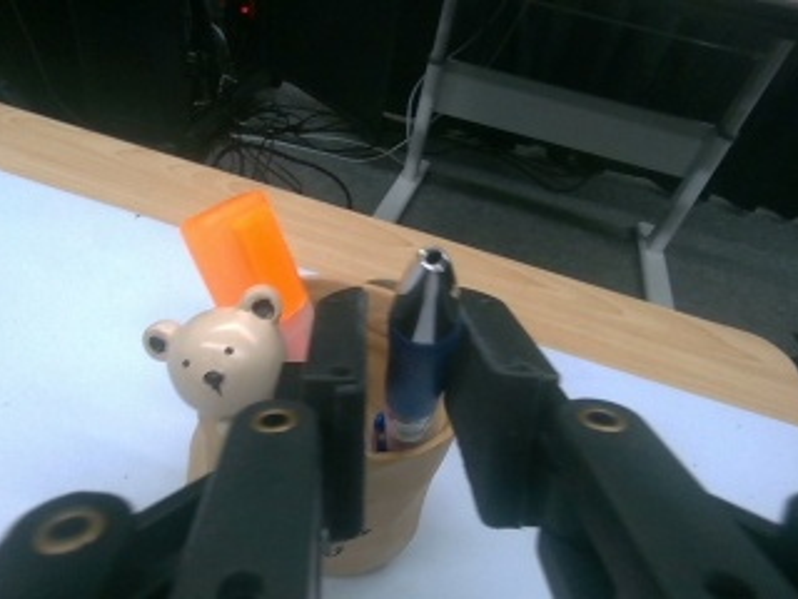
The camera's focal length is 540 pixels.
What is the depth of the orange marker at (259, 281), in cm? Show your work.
Actual size ≈ 2.4 cm
Endpoints: (214, 302), (294, 267)
Size in pixels = √((294 - 214)² + (302 - 267)²) = 87 px
Distance from the camera = focal length · actual size / size in pixels = 540 · 2.4 / 87 = 14.9 cm
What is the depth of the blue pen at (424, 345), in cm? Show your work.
Actual size ≈ 1.1 cm
Endpoints: (391, 344), (455, 347)
Size in pixels = √((455 - 391)² + (347 - 344)²) = 64 px
Distance from the camera = focal length · actual size / size in pixels = 540 · 1.1 / 64 = 9.3 cm
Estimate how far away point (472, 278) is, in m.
0.35
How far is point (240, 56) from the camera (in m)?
1.84
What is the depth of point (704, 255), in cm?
166.7
